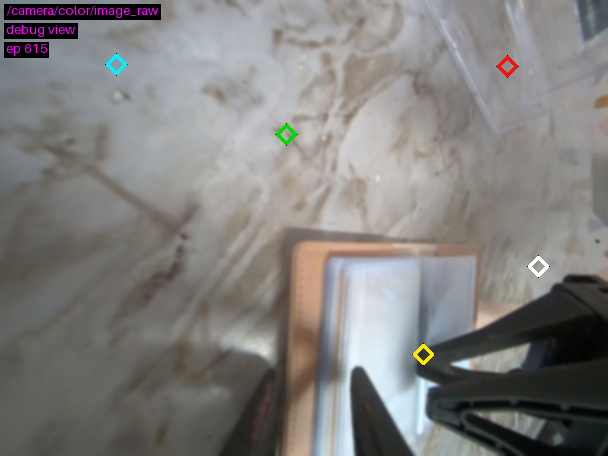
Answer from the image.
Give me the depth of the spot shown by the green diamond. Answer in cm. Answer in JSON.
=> {"estimate_cm": 9.8}
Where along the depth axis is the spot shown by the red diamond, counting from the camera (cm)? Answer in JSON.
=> {"estimate_cm": 21.3}
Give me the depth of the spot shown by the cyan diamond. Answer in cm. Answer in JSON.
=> {"estimate_cm": 7.0}
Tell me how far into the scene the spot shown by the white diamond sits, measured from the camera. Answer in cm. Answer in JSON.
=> {"estimate_cm": 28.0}
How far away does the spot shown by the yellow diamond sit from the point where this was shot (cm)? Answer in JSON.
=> {"estimate_cm": 12.6}
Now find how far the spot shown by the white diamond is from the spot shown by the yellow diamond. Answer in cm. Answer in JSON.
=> {"estimate_cm": 26.0}
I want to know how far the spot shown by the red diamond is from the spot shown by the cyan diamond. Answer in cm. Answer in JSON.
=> {"estimate_cm": 27.7}
